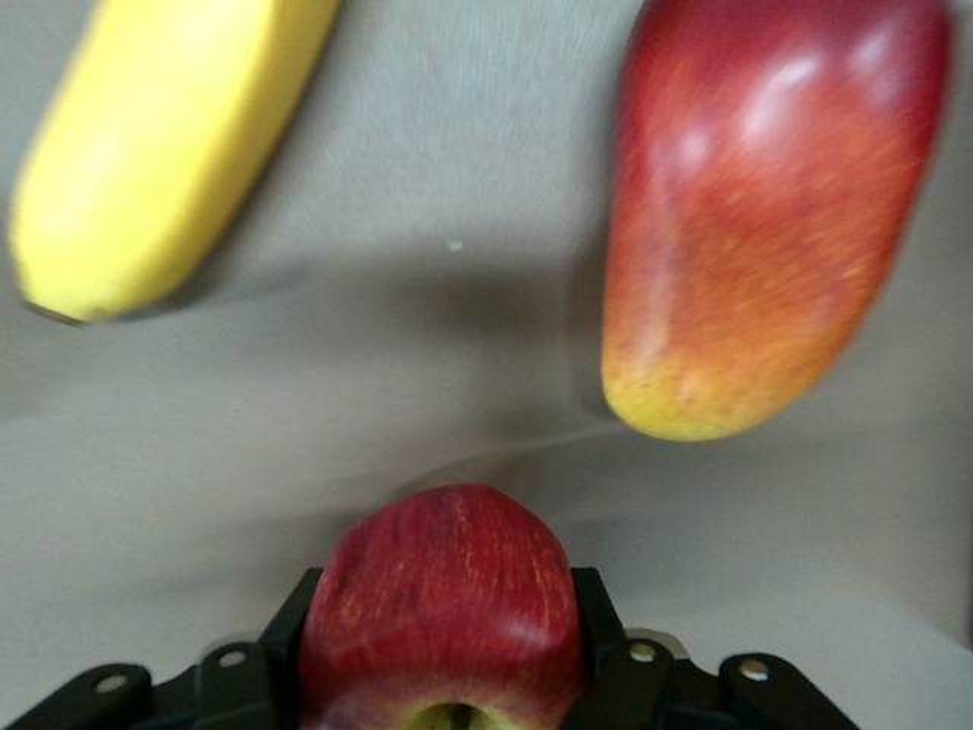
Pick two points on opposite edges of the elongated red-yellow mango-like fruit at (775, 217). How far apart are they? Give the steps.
True size ≈ 5.6 cm
Endpoints: (613, 206), (904, 227)
Size in pixels = √((904 - 613)² + (227 - 206)²) = 292 px
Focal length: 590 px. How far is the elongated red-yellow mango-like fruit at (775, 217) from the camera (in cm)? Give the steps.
Depth = focal length · true size / size in pixels = 590 · 5.6 / 292 = 11.3 cm
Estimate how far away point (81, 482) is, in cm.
17.9
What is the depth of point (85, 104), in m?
0.12
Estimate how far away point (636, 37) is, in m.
0.12
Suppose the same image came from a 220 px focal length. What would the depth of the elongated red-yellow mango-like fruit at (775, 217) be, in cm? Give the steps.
Depth = focal length · true size / size in pixels = 220 · 5.6 / 292 = 4.2 cm
